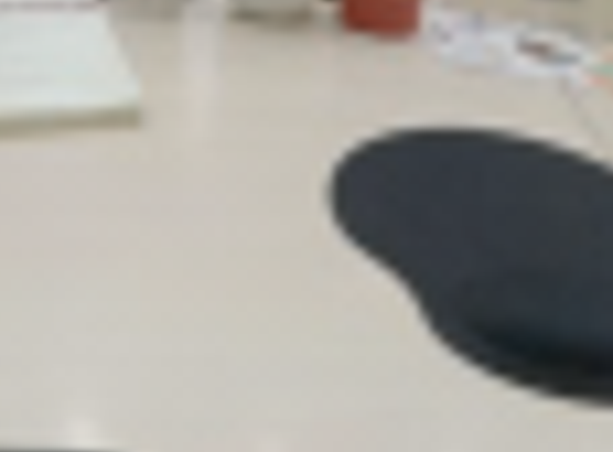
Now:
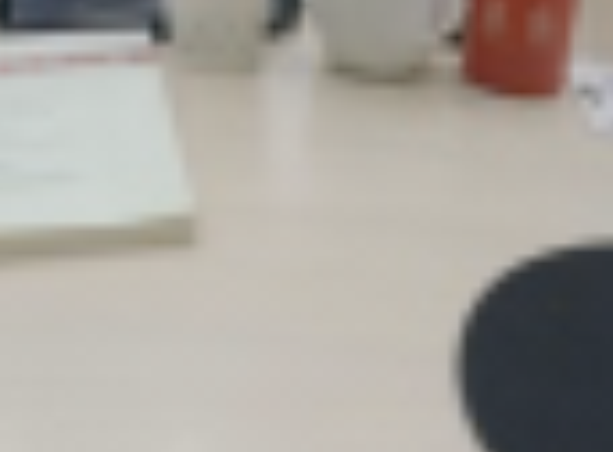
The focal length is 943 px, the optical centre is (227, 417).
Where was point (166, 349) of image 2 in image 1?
[130, 183]
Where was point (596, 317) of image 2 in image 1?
[428, 169]
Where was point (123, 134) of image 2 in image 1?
[84, 55]
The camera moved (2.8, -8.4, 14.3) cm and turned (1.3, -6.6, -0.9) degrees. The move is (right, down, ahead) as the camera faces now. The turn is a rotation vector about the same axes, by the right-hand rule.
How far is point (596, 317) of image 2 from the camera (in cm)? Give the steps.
In image 1: (428, 169)
Lens distortion: too large to triangulate
Estimated depth ~ 33.5 cm
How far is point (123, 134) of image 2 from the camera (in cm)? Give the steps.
In image 1: (84, 55)
Lens distortion: too large to triangulate
Estimated depth ~ 43.4 cm
